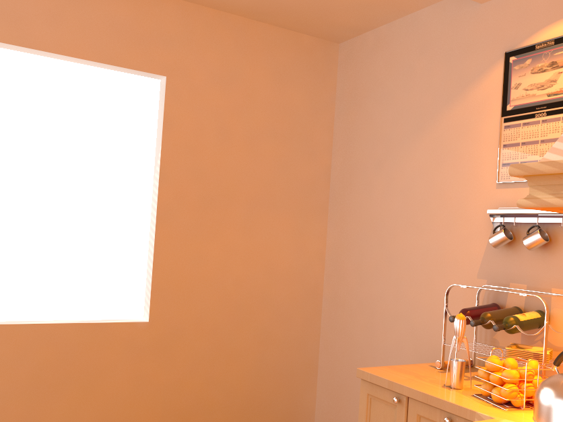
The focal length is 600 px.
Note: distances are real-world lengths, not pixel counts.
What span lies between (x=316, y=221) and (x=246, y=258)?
548 millimetres

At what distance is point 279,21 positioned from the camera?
3.60 m

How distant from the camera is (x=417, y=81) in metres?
3.24

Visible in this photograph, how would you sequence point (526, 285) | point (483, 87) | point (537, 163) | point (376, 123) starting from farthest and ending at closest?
point (376, 123), point (483, 87), point (526, 285), point (537, 163)

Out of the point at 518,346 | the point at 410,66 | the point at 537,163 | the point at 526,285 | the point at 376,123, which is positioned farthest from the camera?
the point at 376,123

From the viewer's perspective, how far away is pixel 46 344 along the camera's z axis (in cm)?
302

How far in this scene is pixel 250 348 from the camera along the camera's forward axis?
3.59 meters

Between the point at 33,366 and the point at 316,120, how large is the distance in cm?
216

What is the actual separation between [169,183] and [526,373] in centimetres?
211

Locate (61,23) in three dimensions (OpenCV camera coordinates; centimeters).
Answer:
(-111, -95, 307)

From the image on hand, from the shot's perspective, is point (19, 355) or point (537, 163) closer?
point (537, 163)

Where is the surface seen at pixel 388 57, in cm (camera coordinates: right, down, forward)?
(62, -89, 348)

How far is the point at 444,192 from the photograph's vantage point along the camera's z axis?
3.00 metres

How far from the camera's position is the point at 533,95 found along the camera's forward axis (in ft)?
8.47

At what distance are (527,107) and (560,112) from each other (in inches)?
6.8

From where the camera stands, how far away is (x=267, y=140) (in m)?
3.66

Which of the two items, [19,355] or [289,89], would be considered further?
[289,89]

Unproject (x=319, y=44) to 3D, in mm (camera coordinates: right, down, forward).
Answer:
(245, -1072, 3854)

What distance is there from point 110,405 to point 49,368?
38cm

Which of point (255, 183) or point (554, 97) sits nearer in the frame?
point (554, 97)

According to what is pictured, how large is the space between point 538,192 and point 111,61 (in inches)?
91.1

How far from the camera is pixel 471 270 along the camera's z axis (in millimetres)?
2803

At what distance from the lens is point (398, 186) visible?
3.30m
